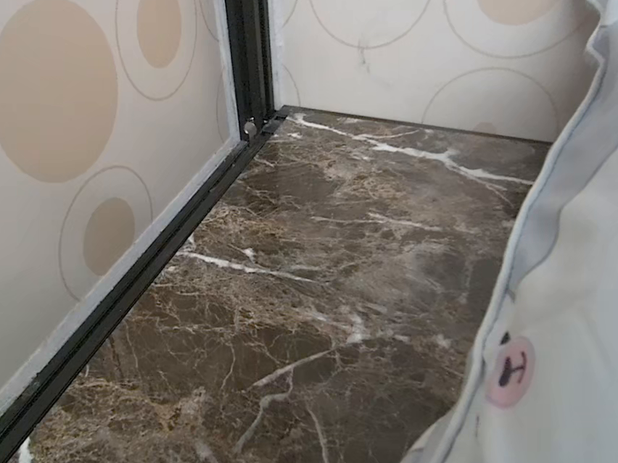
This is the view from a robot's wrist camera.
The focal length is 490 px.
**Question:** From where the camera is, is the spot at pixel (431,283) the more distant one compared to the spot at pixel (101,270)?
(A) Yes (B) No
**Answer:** (B) No

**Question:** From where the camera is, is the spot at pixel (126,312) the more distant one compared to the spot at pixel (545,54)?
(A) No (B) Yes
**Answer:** (A) No

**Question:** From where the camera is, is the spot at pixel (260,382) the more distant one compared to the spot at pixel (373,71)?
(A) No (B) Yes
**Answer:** (A) No

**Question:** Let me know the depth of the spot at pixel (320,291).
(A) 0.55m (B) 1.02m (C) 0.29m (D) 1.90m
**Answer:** (C) 0.29m

